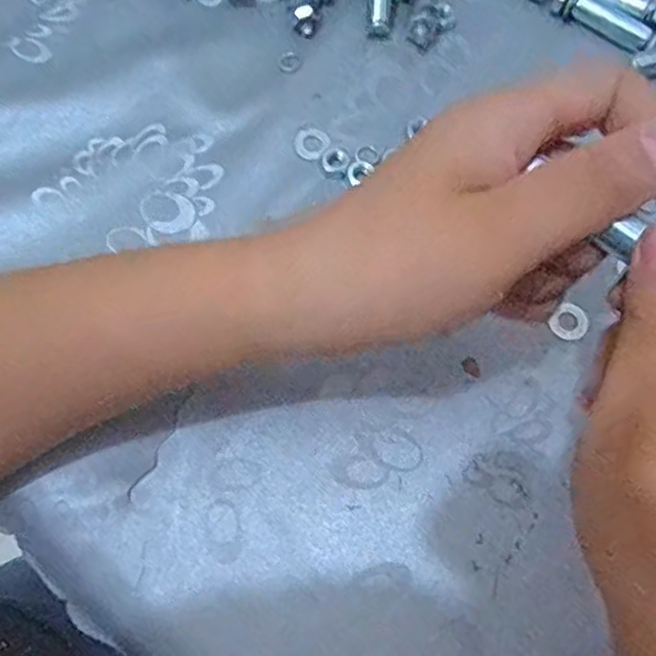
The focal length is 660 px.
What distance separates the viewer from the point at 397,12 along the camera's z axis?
1.078 feet

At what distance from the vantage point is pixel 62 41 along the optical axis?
31.7 centimetres

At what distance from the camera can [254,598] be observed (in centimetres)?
24.0

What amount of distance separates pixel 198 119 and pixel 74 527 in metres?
0.186

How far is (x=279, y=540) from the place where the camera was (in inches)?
9.75

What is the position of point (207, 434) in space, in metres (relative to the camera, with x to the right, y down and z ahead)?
(-0.047, 0.042, 0.257)

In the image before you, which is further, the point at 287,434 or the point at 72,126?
the point at 72,126

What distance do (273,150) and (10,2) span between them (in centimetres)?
15.5

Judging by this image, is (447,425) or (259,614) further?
(447,425)

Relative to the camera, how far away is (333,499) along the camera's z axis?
255mm

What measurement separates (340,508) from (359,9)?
0.238m

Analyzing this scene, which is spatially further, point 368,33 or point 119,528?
point 368,33

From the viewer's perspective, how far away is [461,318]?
0.184 meters

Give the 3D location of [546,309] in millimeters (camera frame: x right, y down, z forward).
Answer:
(68, -6, 211)

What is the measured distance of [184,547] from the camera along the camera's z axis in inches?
9.58

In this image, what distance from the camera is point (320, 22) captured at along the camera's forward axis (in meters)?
0.326

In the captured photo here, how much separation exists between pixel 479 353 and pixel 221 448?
112 mm

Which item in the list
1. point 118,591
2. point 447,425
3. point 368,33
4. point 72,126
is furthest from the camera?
point 368,33

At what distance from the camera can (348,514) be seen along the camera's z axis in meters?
0.253

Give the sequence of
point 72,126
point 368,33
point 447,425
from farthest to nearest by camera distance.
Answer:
point 368,33 > point 72,126 > point 447,425

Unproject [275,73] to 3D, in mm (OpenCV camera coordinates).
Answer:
(-25, -120, 317)

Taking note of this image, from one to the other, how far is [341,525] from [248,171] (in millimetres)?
158

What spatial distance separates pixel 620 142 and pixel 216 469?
0.176 m
